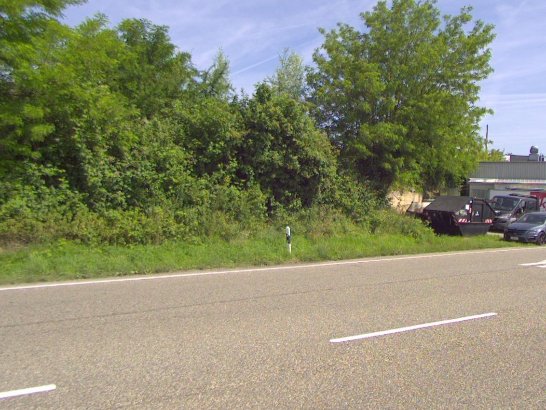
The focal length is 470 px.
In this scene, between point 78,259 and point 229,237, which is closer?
point 78,259

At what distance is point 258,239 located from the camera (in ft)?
49.9

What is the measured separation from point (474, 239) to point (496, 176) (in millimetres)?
25322

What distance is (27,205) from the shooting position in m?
14.3

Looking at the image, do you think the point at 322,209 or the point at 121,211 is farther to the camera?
the point at 322,209

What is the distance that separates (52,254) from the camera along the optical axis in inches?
485

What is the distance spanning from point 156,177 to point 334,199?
7.91 m

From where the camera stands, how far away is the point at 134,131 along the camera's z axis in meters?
16.5

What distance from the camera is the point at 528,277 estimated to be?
405 inches

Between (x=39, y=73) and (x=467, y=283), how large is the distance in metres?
12.6

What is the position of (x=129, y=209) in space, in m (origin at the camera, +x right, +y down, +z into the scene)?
(-4.39, 0.14, 14.86)

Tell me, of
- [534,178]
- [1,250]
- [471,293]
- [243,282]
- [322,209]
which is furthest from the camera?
[534,178]

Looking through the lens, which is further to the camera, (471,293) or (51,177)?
(51,177)

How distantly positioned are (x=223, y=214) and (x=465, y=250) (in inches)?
342

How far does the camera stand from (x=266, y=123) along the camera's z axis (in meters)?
17.9

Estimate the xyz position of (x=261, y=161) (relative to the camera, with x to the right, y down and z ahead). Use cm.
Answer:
(-43, -160, 1808)

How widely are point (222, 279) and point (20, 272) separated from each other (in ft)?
14.5

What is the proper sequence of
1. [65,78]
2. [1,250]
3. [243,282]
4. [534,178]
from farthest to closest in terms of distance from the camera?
1. [534,178]
2. [65,78]
3. [1,250]
4. [243,282]

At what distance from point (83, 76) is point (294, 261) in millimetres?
8748

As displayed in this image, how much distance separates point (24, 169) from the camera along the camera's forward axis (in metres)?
14.9

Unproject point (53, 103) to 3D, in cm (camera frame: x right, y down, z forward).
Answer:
(-648, -291, 1451)

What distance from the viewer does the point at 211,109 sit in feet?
55.3

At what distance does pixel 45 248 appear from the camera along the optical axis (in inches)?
508
